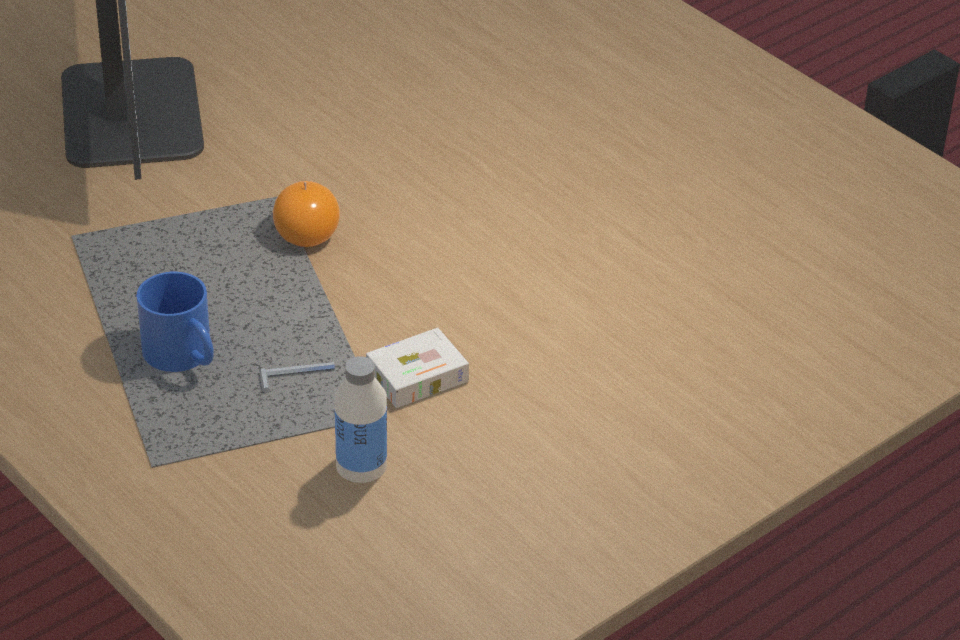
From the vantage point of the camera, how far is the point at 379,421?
232.6 centimetres

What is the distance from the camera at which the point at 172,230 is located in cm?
268.6

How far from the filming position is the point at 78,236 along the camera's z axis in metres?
2.674

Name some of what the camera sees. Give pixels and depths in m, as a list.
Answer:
- box [419, 367]: 2.470 m
- hex key [291, 370]: 2.491 m

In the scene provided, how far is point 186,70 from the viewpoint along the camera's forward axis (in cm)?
293.0

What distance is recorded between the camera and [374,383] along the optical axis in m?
2.311

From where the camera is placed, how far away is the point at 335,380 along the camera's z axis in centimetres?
248.9

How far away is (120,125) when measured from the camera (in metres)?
2.834

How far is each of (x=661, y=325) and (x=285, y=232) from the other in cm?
45.0

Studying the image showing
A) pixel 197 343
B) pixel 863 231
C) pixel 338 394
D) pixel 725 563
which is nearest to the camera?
pixel 338 394

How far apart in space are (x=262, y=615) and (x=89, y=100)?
908mm

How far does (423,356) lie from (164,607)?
43.0cm

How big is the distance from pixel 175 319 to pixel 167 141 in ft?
1.410

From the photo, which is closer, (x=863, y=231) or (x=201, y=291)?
(x=201, y=291)

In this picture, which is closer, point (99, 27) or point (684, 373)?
point (684, 373)

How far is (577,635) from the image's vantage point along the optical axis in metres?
2.214

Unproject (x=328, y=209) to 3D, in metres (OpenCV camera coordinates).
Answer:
(-0.176, -0.128, 2.631)

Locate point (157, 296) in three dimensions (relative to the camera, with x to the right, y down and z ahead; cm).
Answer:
(-35.7, -2.6, 251.0)
